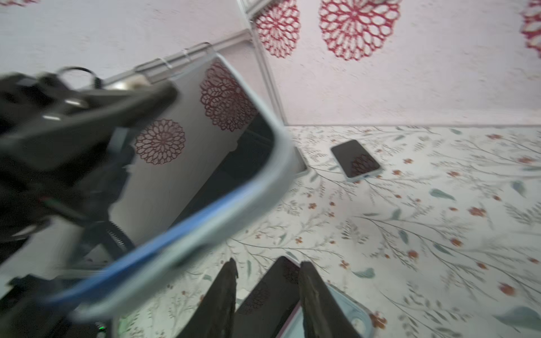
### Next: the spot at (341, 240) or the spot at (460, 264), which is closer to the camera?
the spot at (460, 264)

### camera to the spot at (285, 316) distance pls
24.3 cm

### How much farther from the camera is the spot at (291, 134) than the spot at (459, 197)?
44.7 cm

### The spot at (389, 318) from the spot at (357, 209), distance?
15.8 cm

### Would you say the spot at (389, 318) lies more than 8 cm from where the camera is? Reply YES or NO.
YES

